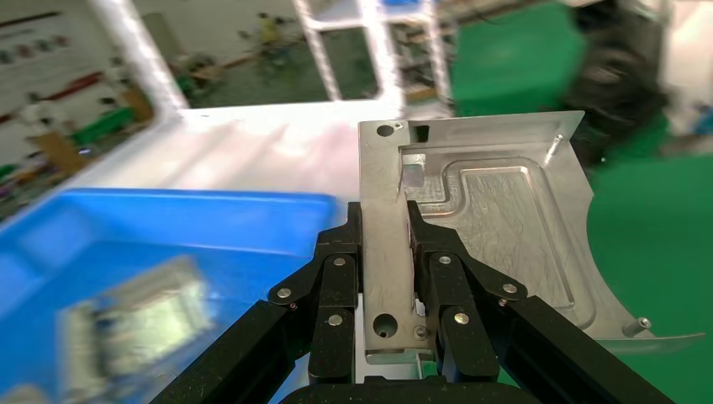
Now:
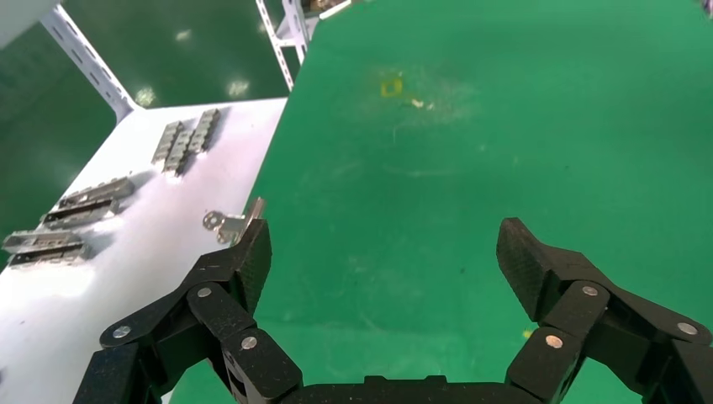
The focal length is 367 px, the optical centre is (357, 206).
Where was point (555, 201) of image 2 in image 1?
out of view
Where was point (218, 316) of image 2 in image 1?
on the gripper
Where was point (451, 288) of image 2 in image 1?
out of view
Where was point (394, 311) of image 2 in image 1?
out of view
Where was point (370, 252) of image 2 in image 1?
out of view
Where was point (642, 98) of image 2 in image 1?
out of view
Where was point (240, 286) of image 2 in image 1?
on the gripper
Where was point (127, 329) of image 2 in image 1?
on the gripper
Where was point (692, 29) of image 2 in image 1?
out of view
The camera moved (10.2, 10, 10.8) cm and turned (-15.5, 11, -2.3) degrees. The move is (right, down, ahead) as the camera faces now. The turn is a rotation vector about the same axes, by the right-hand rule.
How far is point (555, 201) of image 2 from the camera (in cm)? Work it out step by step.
Same point in image 1: out of view, so can't triangulate
Depth ≈ 37.5 cm
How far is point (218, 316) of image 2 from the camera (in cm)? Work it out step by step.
Same point in image 1: it moves with the camera, so can't triangulate
Depth ≈ 9.8 cm
